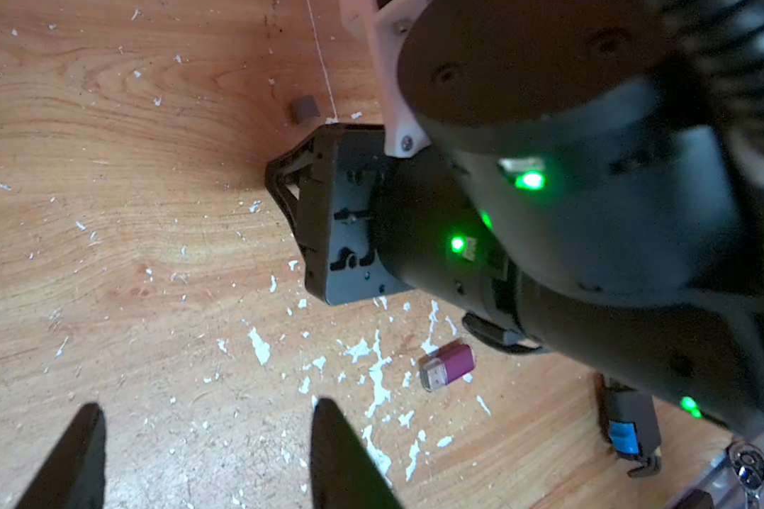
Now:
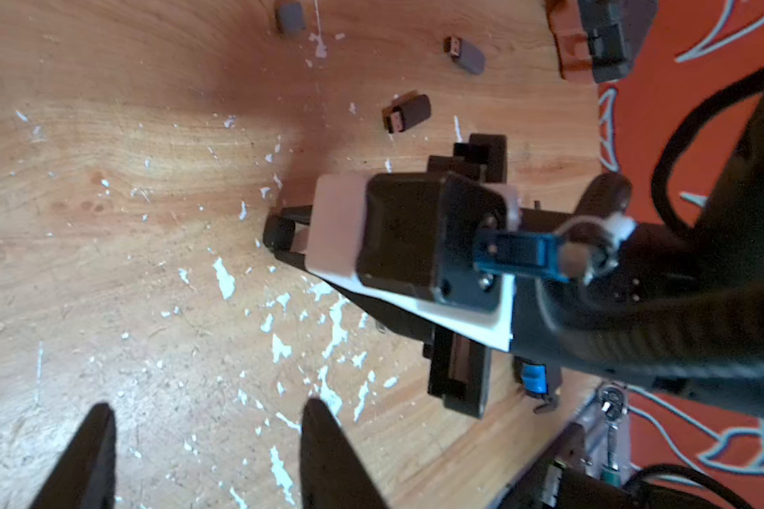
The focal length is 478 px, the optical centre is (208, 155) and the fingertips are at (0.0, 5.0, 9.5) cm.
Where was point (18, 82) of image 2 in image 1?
[77, 200]
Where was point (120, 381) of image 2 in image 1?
[171, 440]
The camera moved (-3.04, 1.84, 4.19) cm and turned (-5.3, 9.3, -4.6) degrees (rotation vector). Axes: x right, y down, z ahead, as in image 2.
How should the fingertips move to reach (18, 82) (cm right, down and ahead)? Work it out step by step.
In image 1: (77, 200)
Lens distortion: small, but non-square pixels can throw off triangulation
Depth ≈ 18.0 cm
Right of the camera ≈ -7.2 cm
Down from the camera ≈ -2.6 cm
From the fingertips = (right, down, depth) − fingertips = (-7.2, -2.6, 18.0) − (0.0, 5.0, 9.5) = (-7.2, -7.6, 8.5) cm
Is that point where the fingertips would close? no
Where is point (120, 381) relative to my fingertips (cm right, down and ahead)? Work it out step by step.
In image 1: (171, 440)
Lens distortion: small
With the camera's turn undone = (171, 440) rotated by (5.3, -9.3, 4.6) degrees = (74, 383)
Parallax in x = 74 − 120 = -46 px
Pixels from centre = 74 − 208 = -134 px
Depth = (focal length × move right − pixels from centre × move ahead) / parallax = (478 × (-3.04) − (-134) × 4.19) / (-46) = (-1453.12 − (-561.46)) / (-46) = -891.66 / (-46) = 19.4 cm
Right of the camera ≈ -3.5 cm
Down from the camera ≈ 8.6 cm
From the fingertips = (right, down, depth) − fingertips = (-3.5, 8.6, 19.4) − (0.0, 5.0, 9.5) = (-3.5, 3.6, 9.9) cm
Is that point where the fingertips would close? no
